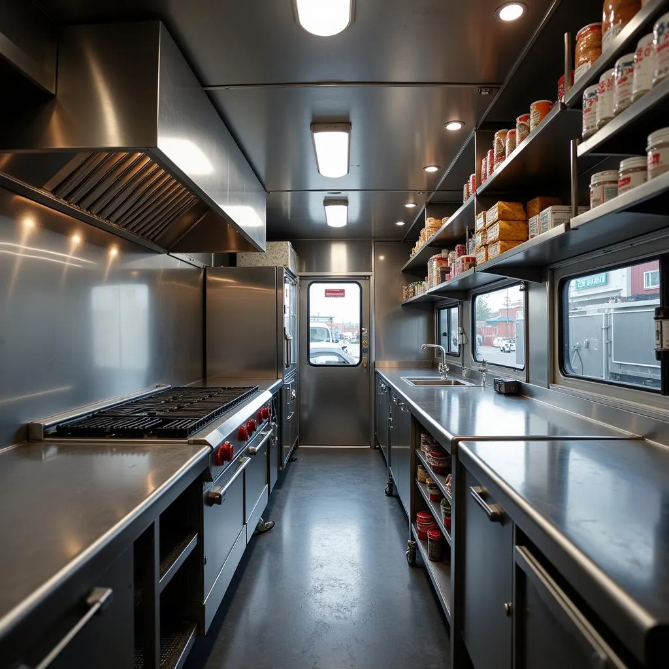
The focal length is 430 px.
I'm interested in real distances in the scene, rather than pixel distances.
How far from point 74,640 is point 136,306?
76.7 inches

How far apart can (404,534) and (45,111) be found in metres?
2.90

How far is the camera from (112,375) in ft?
7.30

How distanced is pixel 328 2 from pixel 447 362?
353 cm

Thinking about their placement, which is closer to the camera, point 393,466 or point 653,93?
point 653,93

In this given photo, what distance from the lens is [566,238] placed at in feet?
5.30

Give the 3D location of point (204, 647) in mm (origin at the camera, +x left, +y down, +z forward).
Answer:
(554, 1329, 1814)

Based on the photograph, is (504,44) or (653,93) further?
(504,44)

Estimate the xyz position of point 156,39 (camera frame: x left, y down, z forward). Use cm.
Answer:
(64, -106, 153)

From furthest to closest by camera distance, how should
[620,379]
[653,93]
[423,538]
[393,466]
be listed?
1. [393,466]
2. [423,538]
3. [620,379]
4. [653,93]

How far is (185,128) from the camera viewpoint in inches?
68.4

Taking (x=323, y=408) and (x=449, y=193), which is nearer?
(x=449, y=193)

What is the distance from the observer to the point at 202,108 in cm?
195

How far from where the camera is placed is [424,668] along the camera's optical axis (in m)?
1.71

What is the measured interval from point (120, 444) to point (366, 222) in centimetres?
337

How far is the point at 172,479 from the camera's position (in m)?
1.22

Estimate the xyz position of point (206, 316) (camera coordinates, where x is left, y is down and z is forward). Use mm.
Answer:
(1148, -161, 3818)

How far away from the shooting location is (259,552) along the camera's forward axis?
8.59ft

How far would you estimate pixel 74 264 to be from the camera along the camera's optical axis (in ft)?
6.24

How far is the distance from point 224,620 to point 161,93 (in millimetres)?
2243

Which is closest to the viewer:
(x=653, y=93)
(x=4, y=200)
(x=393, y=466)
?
(x=653, y=93)

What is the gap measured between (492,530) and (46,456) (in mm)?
1450

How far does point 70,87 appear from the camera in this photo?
4.89ft
